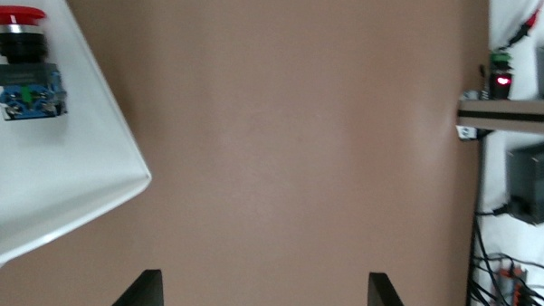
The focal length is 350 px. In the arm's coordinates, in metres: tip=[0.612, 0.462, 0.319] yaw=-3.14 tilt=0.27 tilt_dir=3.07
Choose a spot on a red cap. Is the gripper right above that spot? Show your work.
Red cap: pixel (23, 15)
Where the gripper would land: (218, 168)
Offset right in the image ≈ -0.144 m
Offset up in the image ≈ 0.147 m
Image right, in the arm's axes = (cos(yaw), sin(yaw)) = (cos(-3.14), sin(-3.14)) = (-1.000, -0.002)
Image up, in the arm's axes = (-sin(yaw), cos(yaw)) = (0.002, -1.000)
Move = offset right · image right + offset up · image up = -0.144 · (-1.000, -0.002) + 0.147 · (0.002, -1.000) = (0.144, -0.147) m
Goal = tip + move = (0.612, 0.462) + (0.144, -0.147) = (0.756, 0.315) m
Distance to move = √(0.144² + (-0.147)²) = 0.206 m
Lined up (within 0.02 m)? 0.206 ≥ 0.02, so no
